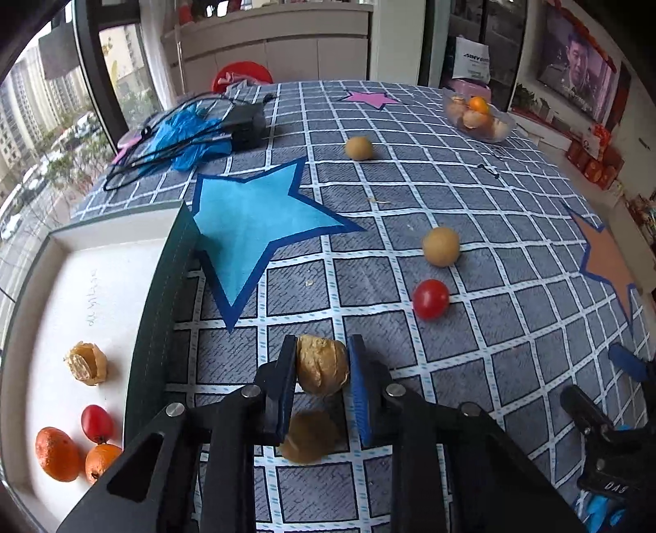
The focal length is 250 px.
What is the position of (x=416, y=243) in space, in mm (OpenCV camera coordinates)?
(67, -26, 168)

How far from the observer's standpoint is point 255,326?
138mm

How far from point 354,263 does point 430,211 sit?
0.278 ft

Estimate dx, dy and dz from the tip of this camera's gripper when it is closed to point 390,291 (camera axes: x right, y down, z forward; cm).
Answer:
(4.2, -2.8, 1.7)

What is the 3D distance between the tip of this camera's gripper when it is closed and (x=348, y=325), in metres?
0.018

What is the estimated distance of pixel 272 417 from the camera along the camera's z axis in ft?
0.225

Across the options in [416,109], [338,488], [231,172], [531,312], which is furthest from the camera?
[416,109]

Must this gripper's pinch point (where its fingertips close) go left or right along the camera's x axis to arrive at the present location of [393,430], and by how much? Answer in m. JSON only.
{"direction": "right", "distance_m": 0.022}

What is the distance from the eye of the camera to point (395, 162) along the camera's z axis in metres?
0.225

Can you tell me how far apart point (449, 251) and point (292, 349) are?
4.36 inches

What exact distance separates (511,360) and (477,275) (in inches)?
2.52

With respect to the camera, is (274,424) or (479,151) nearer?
(274,424)

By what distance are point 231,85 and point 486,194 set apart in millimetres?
1149

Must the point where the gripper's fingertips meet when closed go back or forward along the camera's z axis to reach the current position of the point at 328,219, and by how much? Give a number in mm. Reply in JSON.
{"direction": "forward", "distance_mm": 49}

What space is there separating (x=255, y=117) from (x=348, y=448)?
297mm

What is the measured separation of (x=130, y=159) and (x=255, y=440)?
0.409m

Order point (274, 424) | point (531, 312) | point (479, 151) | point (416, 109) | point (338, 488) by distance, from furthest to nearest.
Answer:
point (416, 109), point (479, 151), point (531, 312), point (338, 488), point (274, 424)

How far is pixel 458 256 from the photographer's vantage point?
0.147m

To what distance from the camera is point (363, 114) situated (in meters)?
0.298

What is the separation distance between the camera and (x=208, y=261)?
16.4 cm

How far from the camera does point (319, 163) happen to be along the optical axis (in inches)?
8.78

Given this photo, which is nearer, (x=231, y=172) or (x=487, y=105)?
(x=231, y=172)

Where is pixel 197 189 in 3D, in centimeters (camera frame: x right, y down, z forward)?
(-12.0, -8.7, 21.0)

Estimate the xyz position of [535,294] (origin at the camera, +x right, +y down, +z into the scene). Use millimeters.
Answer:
(163, 11, 141)

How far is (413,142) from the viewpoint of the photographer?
252 mm

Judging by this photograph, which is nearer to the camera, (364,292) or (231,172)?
(364,292)

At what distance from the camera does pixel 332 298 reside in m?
0.144
